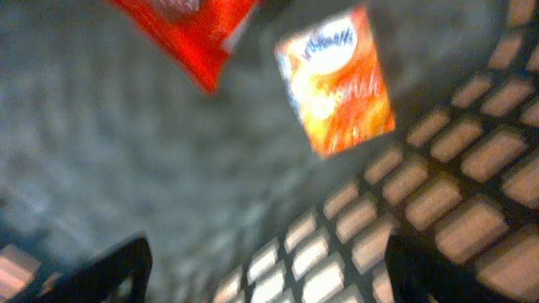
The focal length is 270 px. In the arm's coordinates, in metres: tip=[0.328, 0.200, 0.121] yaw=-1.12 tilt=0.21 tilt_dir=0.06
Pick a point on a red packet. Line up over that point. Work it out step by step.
Red packet: pixel (199, 37)
Where the gripper would land: (257, 161)
Gap right in the picture ≈ -0.031 m
Gap up in the picture ≈ 0.077 m
Picture right, in the arm's axes = (cos(yaw), sin(yaw)) = (cos(-1.12), sin(-1.12)) = (0.436, -0.900)
Picture up, in the arm's axes = (-sin(yaw), cos(yaw)) = (0.900, 0.436)
Move = gap right × picture right + gap up × picture up = -0.031 × (0.436, -0.900) + 0.077 × (0.900, 0.436) = (0.056, 0.061) m
Target = tip + move = (0.328, 0.200) + (0.056, 0.061) = (0.384, 0.261) m
Length of the move = √(0.056² + 0.061²) = 0.083 m
Lined up to begin with (within 0.02 m)? 0.083 ≥ 0.02, so no
